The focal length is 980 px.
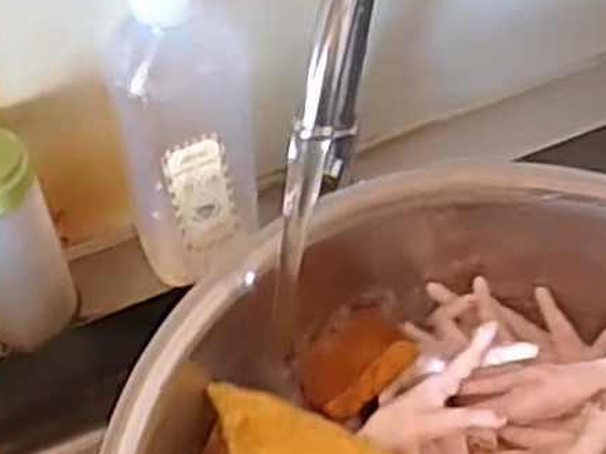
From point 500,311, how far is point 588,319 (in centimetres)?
5.9

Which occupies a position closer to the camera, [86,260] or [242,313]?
[242,313]

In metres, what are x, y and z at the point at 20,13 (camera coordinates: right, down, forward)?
(-0.158, -0.119, 0.531)

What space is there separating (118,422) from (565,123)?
47.9cm

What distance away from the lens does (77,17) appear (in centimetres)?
55.4

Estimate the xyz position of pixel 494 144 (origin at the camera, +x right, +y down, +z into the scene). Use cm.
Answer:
(15.7, -6.9, 82.3)

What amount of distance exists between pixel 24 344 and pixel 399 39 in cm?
34.0

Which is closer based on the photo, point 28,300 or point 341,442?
point 341,442

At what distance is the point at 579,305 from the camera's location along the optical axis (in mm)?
659

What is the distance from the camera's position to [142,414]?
50.9 centimetres

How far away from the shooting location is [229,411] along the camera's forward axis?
0.570 m

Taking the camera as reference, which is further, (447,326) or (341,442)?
(447,326)

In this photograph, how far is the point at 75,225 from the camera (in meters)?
0.688

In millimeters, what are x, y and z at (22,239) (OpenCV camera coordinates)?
(-172, 8, 589)

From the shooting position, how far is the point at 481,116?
81.7cm

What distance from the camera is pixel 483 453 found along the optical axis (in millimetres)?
585

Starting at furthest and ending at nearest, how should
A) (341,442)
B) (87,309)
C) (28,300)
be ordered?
(87,309) > (28,300) > (341,442)

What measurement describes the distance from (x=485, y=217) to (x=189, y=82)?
9.17 inches

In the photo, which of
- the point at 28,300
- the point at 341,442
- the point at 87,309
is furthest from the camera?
the point at 87,309

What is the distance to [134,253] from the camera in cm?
71.2

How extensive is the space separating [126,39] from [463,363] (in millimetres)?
265

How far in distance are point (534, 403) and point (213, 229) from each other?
22.9cm

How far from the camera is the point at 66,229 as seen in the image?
2.251 feet
